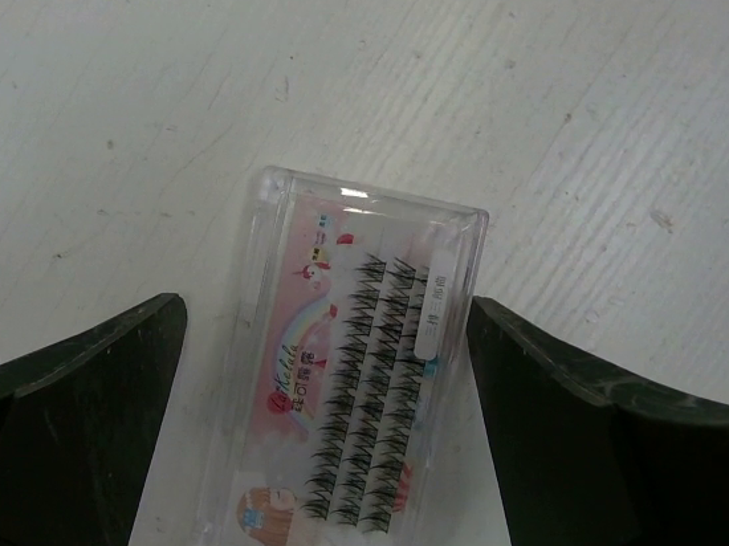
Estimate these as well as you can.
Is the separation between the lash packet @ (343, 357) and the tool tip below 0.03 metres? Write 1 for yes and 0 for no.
1

